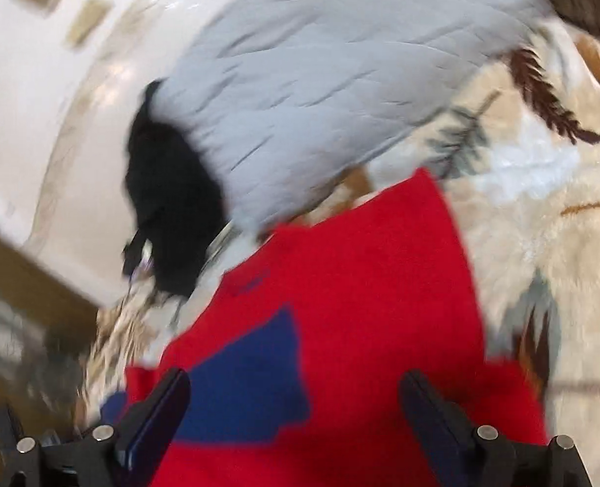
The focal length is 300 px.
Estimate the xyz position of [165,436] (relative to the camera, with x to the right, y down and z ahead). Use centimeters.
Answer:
(-4.4, 6.1, 7.5)

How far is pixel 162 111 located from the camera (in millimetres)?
448

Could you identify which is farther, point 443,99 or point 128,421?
point 443,99

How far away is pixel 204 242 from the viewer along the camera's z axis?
542 millimetres

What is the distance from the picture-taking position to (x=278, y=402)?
0.204m

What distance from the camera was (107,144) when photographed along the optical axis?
78.4 centimetres

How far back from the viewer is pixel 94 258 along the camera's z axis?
1102 mm

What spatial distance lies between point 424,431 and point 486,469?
33 mm

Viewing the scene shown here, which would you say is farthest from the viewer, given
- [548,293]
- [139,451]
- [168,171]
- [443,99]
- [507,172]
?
[168,171]

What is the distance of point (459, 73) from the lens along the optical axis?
0.257 m

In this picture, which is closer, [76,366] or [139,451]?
[139,451]

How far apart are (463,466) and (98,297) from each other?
1.550 meters

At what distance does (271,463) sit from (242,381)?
8.4 centimetres

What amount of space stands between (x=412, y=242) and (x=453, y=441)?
158 mm

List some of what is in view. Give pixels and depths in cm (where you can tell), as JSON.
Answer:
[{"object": "black garment", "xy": [174, 204], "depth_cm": 52.2}, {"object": "grey quilted pillow", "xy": [335, 76], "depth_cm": 30.0}, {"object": "blanket", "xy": [581, 235]}]

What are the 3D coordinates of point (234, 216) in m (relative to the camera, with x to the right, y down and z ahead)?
(-0.097, -0.041, 0.442)

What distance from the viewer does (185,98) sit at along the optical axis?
398 mm

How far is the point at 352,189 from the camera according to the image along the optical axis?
0.314 meters
